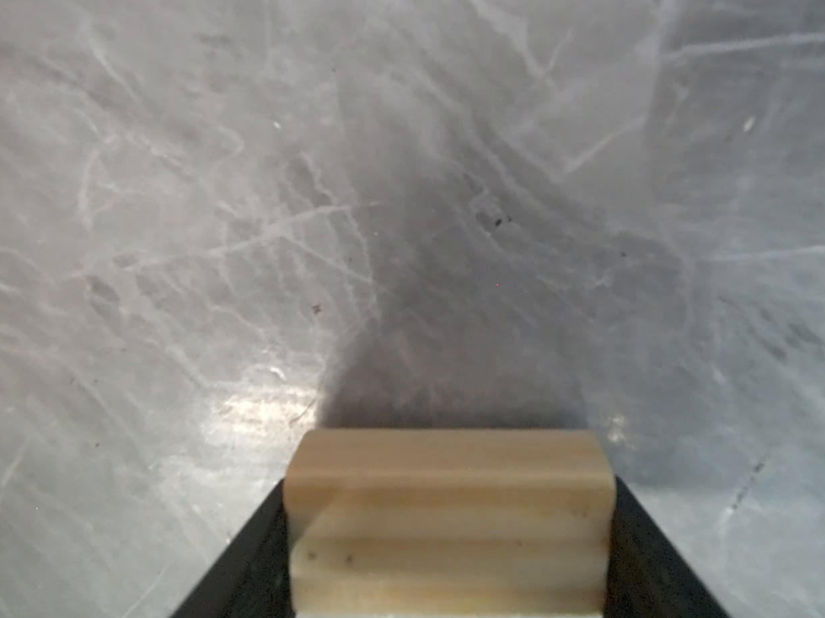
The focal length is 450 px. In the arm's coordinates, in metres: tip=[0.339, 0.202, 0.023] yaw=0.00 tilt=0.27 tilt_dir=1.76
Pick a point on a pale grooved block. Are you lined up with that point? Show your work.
Pale grooved block: pixel (451, 539)
Spot straight below the gripper: (444, 501)
Offset right in the picture ≈ 0.002 m
Offset up in the picture ≈ 0.003 m
Picture right, in the arm's axes = (cos(yaw), sin(yaw)) = (cos(0.00), sin(0.00)) = (1.000, 0.000)
Picture up, in the arm's axes = (-sin(yaw), cos(yaw)) = (0.000, 1.000)
Move = offset right × picture right + offset up × picture up = 0.002 × (1.000, 0.000) + 0.003 × (0.000, 1.000) = (0.002, 0.003) m
Goal = tip + move = (0.339, 0.202) + (0.002, 0.003) = (0.341, 0.205) m
Length of the move = √(0.002² + 0.003²) = 0.004 m
Lined up (within 0.02 m)? 0.004 < 0.02, so yes
